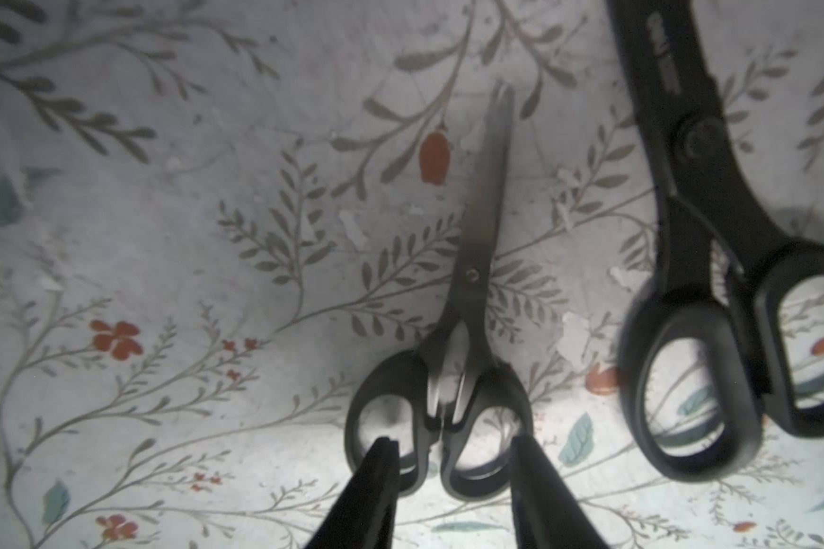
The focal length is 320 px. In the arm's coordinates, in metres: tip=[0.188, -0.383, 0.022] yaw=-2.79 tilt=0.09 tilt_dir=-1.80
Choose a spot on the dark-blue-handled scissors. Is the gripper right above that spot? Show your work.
Dark-blue-handled scissors: at (707, 204)
Going straight down, the gripper lands at: (449, 440)
Error right in the image ≈ 0.058 m
Error up in the image ≈ 0.068 m
Image right, in the arm's axes = (cos(yaw), sin(yaw)) = (cos(-2.79), sin(-2.79)) = (-0.939, -0.344)
Image up, in the arm's axes = (-sin(yaw), cos(yaw)) = (0.344, -0.939)
Move = error right * image right + error up * image up = 0.058 * (-0.939, -0.344) + 0.068 * (0.344, -0.939) = (-0.031, -0.084) m
Target = tip + move = (0.188, -0.383) + (-0.031, -0.084) = (0.157, -0.467) m
Distance to move = sqrt((-0.031)^2 + (-0.084)^2) = 0.090 m
Lined up (within 0.02 m)? 0.090 >= 0.02, so no
